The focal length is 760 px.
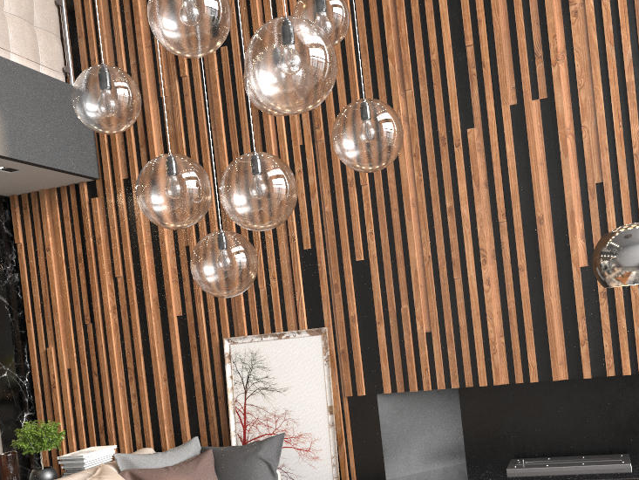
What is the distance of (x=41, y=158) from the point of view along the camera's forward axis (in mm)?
4892

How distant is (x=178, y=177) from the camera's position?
2383 mm

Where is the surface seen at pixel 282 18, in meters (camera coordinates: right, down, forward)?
(-0.09, -0.54, 1.96)

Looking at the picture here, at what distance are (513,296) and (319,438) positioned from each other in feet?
4.84

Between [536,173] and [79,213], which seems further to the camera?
[79,213]

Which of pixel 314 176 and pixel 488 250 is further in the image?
pixel 314 176

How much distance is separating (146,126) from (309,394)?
2.11 metres

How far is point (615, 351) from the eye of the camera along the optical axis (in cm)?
423

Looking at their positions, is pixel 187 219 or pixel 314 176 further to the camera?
pixel 314 176

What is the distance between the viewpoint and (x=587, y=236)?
433cm

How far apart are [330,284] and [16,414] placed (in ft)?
8.24

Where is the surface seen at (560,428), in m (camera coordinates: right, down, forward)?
(1.54, 1.19, 4.71)

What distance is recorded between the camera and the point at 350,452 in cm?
470

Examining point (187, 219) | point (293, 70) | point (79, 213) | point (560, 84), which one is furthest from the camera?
point (79, 213)

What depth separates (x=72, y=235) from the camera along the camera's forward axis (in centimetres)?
550

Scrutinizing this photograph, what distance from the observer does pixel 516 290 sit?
444 centimetres

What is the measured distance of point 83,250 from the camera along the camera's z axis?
5.45 metres

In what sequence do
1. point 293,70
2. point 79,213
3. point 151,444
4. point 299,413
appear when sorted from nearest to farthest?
point 293,70, point 299,413, point 151,444, point 79,213

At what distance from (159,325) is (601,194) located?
294 cm

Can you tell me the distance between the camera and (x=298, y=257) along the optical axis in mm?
4895

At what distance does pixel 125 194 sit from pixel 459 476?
293 centimetres

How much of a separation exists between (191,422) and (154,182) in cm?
308

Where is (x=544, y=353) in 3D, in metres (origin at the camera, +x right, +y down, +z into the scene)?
(1.31, 0.65, 4.36)
